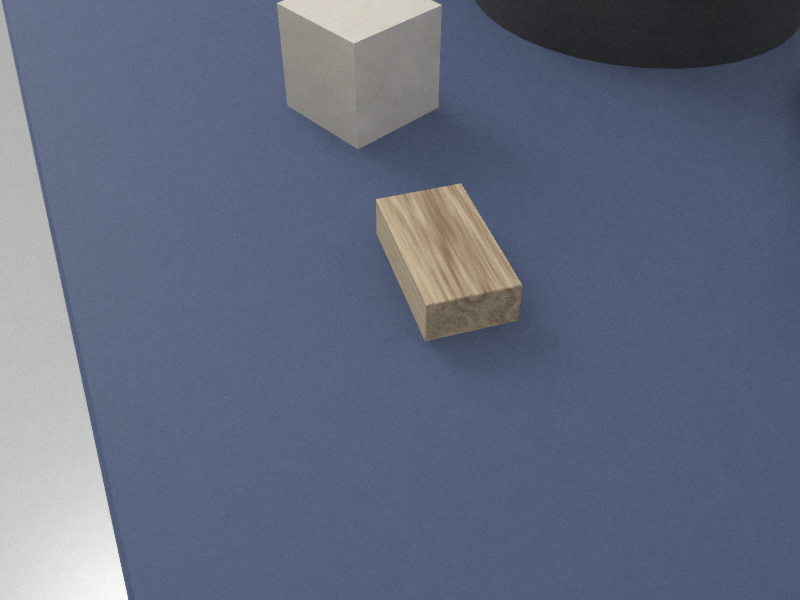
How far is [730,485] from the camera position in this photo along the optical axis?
260mm

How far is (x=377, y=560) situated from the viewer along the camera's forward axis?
24.2 cm

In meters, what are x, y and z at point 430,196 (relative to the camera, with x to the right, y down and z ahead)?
(0.012, -0.040, 0.334)

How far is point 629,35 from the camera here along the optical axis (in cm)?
43.3

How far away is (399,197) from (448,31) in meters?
0.178

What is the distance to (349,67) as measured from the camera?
1.195ft

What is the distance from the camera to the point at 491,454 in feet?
0.880

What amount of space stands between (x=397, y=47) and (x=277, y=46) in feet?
0.365

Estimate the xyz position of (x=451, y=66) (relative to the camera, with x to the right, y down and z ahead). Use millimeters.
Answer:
(27, -121, 445)

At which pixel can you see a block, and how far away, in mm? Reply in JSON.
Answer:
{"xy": [447, 262], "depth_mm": 306}

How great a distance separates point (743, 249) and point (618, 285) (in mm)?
57

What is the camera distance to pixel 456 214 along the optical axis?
32.6cm

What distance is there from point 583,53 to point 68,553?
43.30 inches

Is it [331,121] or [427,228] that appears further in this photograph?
[331,121]

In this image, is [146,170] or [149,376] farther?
[146,170]

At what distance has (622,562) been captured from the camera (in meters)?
0.242

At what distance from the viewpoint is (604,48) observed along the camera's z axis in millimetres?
441

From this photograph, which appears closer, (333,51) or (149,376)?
(149,376)
